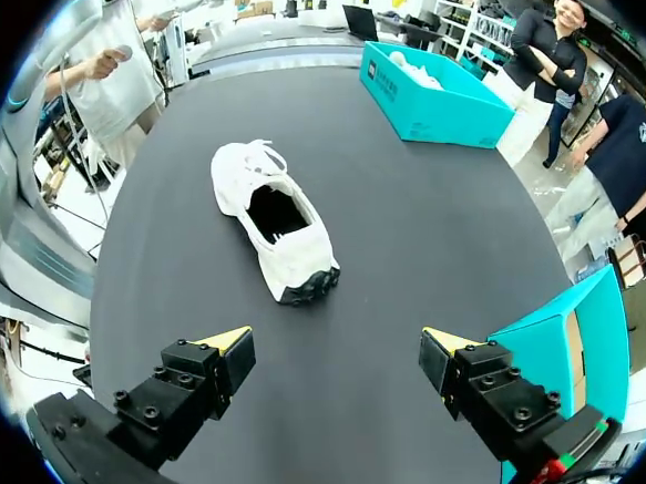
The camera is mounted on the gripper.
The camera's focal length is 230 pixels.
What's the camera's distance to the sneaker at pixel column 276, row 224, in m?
0.289 m
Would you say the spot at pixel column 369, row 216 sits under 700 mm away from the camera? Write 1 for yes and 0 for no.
1
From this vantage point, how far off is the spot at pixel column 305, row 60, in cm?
71.1 cm
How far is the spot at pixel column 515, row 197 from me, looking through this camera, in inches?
15.6 in
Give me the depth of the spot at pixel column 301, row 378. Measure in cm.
24.1 cm
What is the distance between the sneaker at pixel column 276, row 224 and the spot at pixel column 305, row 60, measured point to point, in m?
0.811 m
